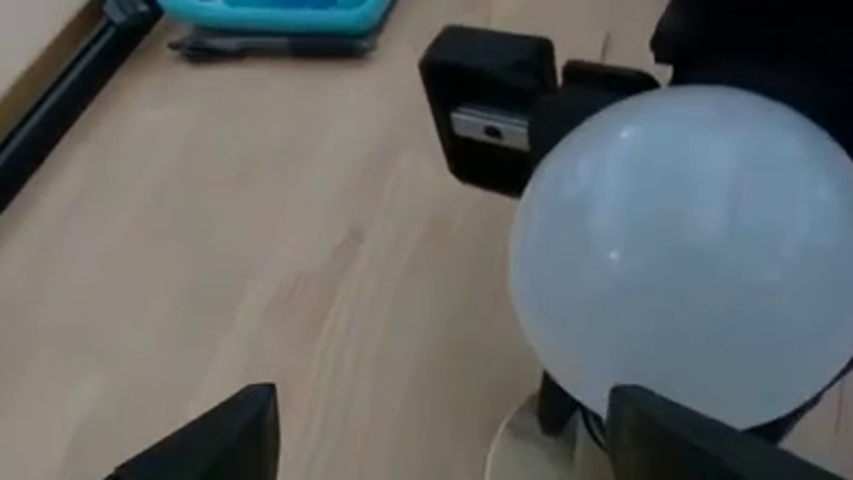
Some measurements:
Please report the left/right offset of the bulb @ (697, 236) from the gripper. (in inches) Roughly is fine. right 2 inches
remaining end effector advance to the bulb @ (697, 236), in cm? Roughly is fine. ~2 centimetres
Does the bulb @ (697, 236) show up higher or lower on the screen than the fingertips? higher
